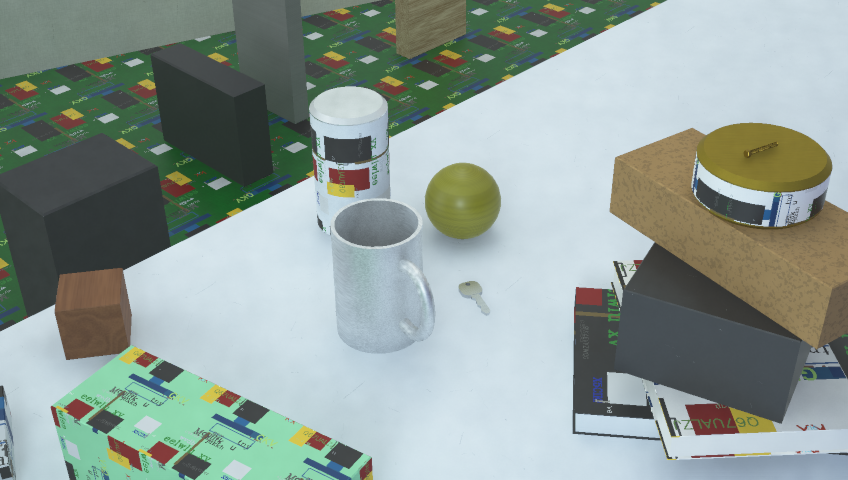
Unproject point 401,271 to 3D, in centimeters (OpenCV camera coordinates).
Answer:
(-1.6, 2.3, 80.9)

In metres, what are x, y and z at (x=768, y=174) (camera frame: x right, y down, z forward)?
(0.214, -0.041, 0.691)

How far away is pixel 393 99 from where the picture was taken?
3.247 m

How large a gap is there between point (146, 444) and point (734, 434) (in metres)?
0.372

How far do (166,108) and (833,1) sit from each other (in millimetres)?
1965

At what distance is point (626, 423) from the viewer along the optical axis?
768 mm

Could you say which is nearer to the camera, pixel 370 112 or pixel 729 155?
pixel 729 155

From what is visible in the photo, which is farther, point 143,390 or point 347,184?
point 347,184

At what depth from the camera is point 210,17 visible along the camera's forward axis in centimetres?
360.0

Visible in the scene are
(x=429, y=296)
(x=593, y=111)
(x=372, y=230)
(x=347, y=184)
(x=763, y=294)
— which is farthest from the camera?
(x=593, y=111)

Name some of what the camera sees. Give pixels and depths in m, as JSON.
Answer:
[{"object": "can", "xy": [348, 149], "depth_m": 0.920}, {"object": "block", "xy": [93, 313], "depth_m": 0.827}]

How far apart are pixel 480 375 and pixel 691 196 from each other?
209 millimetres

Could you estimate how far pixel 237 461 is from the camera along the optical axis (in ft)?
2.173

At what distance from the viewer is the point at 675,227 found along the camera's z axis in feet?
2.463

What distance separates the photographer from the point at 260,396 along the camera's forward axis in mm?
812

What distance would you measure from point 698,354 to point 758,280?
2.54 inches

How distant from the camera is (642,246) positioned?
967mm

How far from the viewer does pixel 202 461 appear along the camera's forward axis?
0.662 meters
